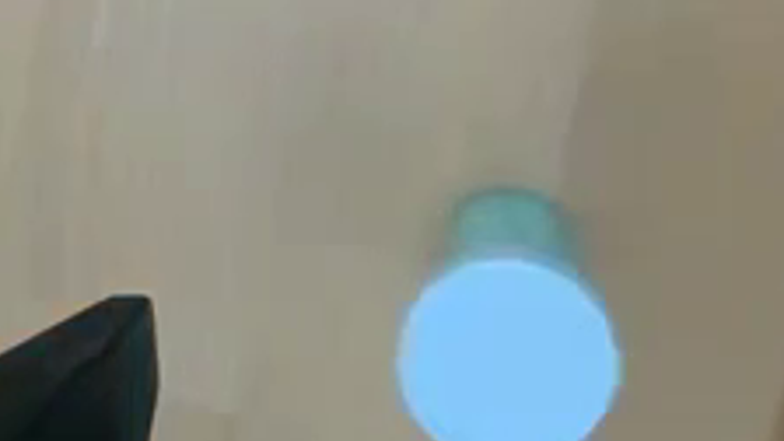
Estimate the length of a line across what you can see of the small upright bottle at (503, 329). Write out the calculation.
Real span: about 2.5 cm
Edges: (400, 329), (614, 329)
Span in the image = 614 - 400 = 214 px
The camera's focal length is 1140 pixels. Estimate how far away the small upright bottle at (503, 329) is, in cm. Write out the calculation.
Distance from the camera = focal length * real span / span in the image = 1140 * 2.5 / 214 = 13.3 cm
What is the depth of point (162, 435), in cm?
20.9
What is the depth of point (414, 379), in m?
0.137
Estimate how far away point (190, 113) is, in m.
0.201
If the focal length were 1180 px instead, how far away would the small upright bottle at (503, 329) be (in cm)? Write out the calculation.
Distance from the camera = focal length * real span / span in the image = 1180 * 2.5 / 214 = 13.8 cm
